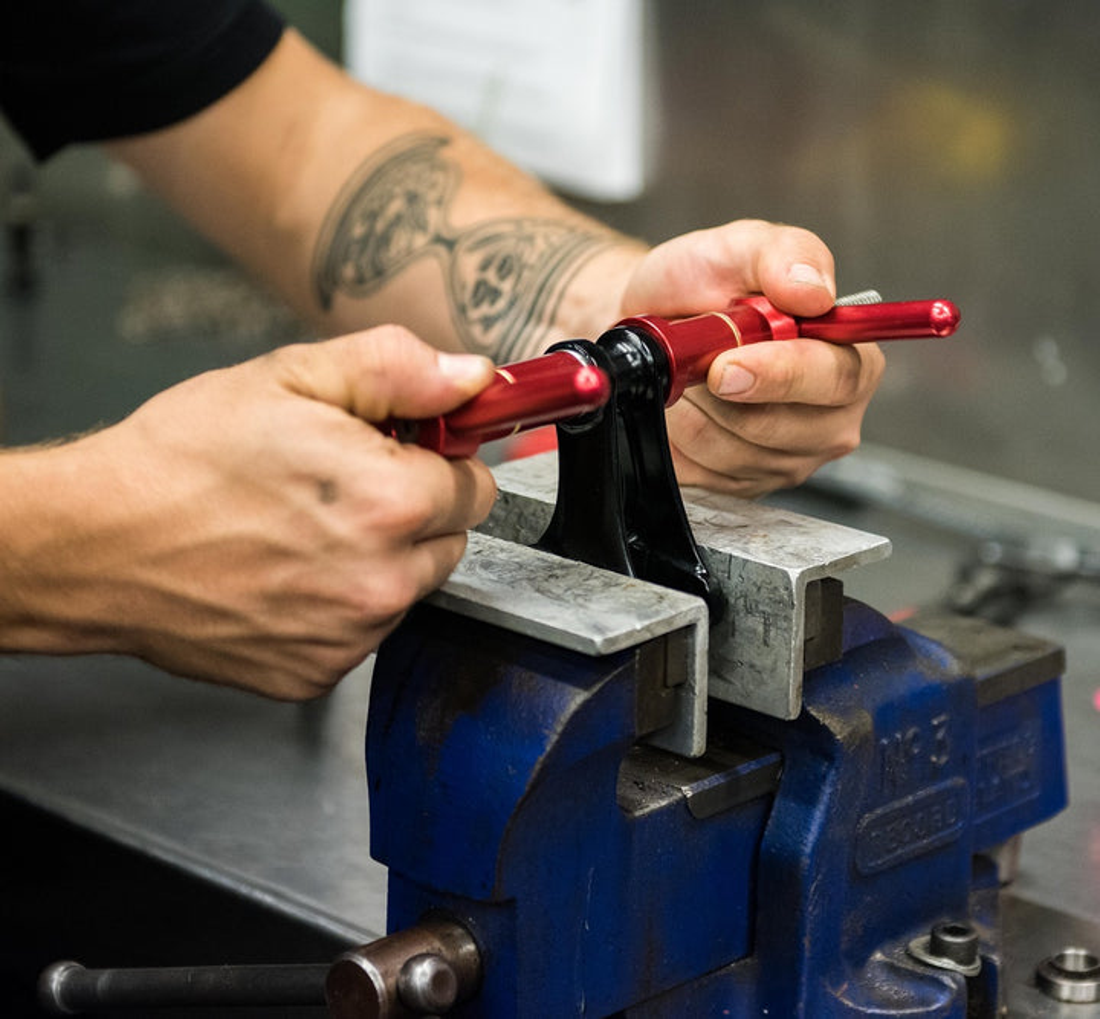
- Tell me the distance between the camera and pixel (307, 607). Use millimeters.
- Roughly 860 mm from the viewpoint.
- Which lies at a shorter distance from the camera: pixel (796, 793) or pixel (190, 171)?
- I'd say pixel (796, 793).
- Tell me the distance between the camera and the red anodised tool @ (682, 352). Use millimeters.
- 935 mm or so.
- How much deeper does pixel (202, 753) sit in the image than the metal angle bracket @ (741, 567)? Use millimeters.
- Around 291 mm, I think.
- How far from the red anodised tool @ (682, 352) is the metal angle bracket @ (741, 567)? Use millimeters.
- Estimated: 94 mm.
- How far do you reckon pixel (307, 607) is from pixel (796, 793)? Use millimeters.
- About 184 mm, straight-line.
- Please compute the straight-line distance between pixel (190, 171) and pixel (202, 753). Use millimeters.
- My estimate is 360 mm.
